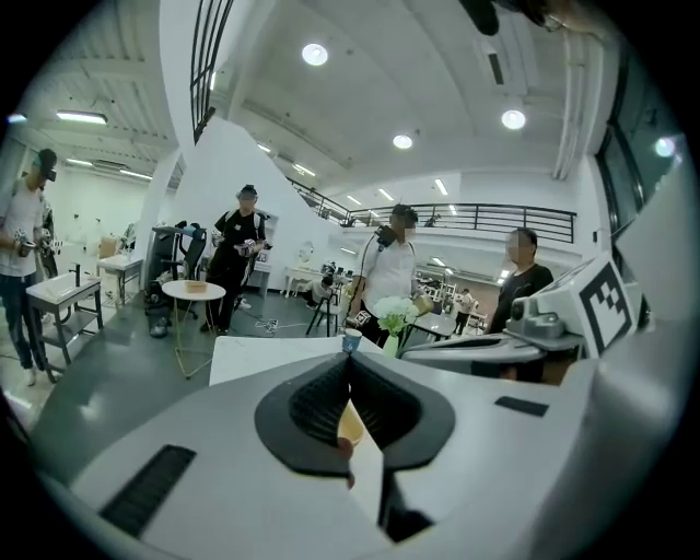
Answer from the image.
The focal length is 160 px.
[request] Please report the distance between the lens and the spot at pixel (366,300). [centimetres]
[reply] The camera is 113.7 cm from the spot at pixel (366,300).
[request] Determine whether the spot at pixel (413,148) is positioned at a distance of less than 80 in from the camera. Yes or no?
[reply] No
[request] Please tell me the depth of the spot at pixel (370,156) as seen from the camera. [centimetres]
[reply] 514.8 cm.
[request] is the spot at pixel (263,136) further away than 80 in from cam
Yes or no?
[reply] Yes
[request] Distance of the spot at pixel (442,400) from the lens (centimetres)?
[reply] 4.7 cm from the camera.
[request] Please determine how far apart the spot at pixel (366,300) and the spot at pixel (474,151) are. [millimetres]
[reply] Estimated: 5362 mm.
